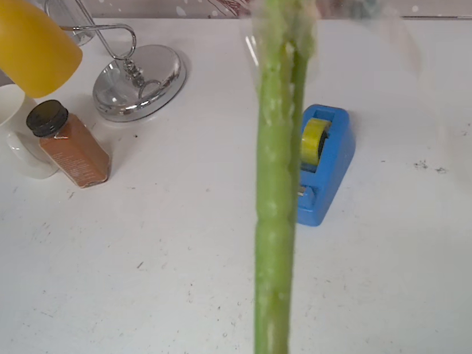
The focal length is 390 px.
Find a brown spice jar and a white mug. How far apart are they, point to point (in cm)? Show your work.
Brown spice jar: pixel (69, 144), depth ≈ 44.5 cm
White mug: pixel (23, 158), depth ≈ 47.1 cm
Gap in the image plane ≈ 7.1 cm
Depth gap = 47.1 − 44.5 = 2.6 cm
Distance = √(gap in the image plane² + depth gap²) = √(7.1² + 2.6²) = 7.6 cm
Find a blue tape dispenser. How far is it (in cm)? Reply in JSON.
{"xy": [325, 123], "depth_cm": 39.3}
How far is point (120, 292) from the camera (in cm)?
40.4
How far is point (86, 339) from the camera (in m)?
0.382
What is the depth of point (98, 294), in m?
0.408
